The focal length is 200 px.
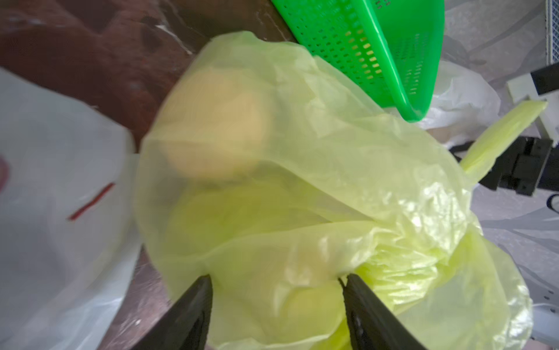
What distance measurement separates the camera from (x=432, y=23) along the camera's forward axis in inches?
12.09

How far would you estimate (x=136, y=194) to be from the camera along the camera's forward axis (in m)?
0.12

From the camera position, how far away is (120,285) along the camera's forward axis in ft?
0.40

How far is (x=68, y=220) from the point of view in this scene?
0.10m

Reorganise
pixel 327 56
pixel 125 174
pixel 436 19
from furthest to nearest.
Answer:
pixel 436 19, pixel 327 56, pixel 125 174

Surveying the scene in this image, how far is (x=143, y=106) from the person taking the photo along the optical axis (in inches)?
5.64

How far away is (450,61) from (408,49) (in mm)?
343

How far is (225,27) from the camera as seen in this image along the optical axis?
0.18 metres

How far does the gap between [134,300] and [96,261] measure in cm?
4.7

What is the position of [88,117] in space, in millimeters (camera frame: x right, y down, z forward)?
(-105, -29, 108)

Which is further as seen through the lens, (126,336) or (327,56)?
(327,56)

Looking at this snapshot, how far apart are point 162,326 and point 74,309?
0.08 m

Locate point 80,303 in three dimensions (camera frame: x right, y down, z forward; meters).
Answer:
(-0.107, 0.065, 0.106)

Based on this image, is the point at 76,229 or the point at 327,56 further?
the point at 327,56

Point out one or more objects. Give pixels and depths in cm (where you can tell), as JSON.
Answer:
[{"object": "film", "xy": [211, 121]}, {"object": "printed white bag", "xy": [60, 181], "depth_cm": 9.6}]

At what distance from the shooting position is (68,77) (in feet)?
0.39

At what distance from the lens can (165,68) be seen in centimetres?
15.2

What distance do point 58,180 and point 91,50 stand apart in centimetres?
8.5
